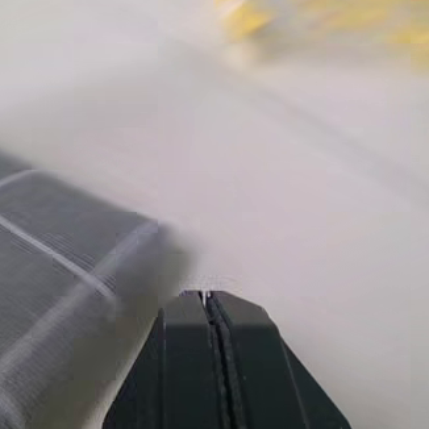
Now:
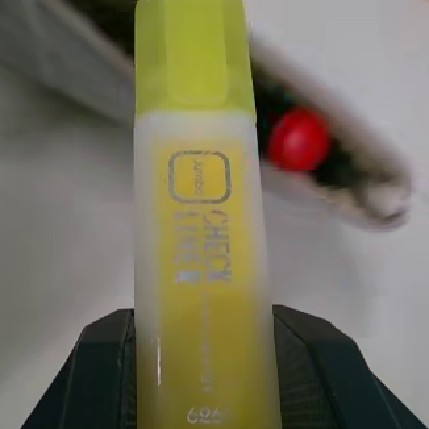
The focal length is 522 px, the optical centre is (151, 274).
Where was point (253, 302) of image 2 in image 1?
moved
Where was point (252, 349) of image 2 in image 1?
moved
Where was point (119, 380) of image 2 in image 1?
on the gripper
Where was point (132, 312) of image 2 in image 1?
on the gripper
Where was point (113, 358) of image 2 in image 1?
on the gripper
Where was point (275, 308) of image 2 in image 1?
on the gripper
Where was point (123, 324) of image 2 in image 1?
on the gripper
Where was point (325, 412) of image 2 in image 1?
on the gripper
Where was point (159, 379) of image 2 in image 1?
moved
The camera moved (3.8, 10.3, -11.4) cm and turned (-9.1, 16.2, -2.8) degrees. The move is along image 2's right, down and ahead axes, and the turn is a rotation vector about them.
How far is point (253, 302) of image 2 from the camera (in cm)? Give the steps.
Match in image 1: it moved, so can't triangulate
Depth by eye ~ 8.7 cm
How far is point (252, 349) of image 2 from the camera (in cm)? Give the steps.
Match in image 1: it moved, so can't triangulate
Depth by eye ~ 8.4 cm
